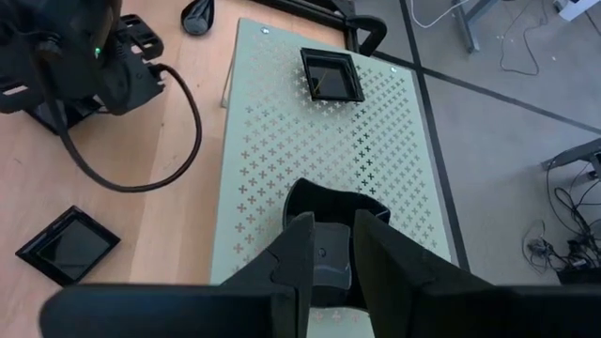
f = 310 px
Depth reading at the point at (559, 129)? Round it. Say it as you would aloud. Two hundred fifty-seven centimetres
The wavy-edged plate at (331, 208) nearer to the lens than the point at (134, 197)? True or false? True
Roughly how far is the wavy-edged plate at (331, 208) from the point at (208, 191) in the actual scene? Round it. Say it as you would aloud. Twenty centimetres
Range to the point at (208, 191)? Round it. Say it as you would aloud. Thirty-nine centimetres
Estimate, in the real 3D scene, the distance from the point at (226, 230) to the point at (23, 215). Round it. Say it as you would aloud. Twenty-four centimetres
